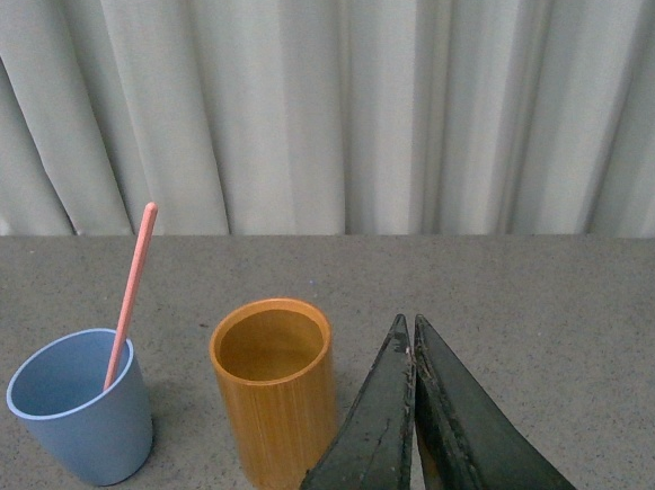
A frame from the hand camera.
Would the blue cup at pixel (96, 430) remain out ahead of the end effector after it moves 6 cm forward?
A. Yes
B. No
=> A. Yes
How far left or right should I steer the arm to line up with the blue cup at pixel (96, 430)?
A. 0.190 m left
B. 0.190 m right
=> A. 0.190 m left
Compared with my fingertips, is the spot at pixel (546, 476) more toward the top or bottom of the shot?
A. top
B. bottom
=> B. bottom
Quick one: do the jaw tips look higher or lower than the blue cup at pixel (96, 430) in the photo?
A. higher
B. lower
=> A. higher
